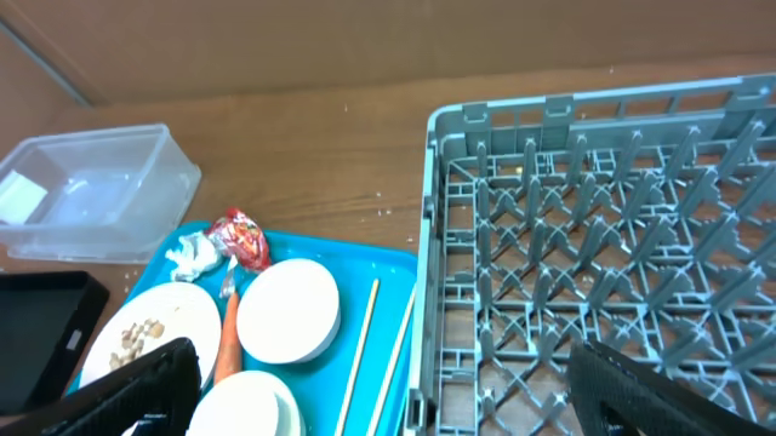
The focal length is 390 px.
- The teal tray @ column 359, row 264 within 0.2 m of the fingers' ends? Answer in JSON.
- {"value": false}
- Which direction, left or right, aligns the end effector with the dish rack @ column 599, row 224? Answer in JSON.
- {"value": "right"}
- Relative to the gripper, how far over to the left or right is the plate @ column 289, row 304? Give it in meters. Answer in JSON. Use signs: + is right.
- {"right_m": -0.110}
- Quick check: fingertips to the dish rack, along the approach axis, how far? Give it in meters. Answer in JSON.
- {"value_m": 0.254}
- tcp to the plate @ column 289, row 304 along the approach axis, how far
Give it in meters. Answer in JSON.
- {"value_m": 0.290}
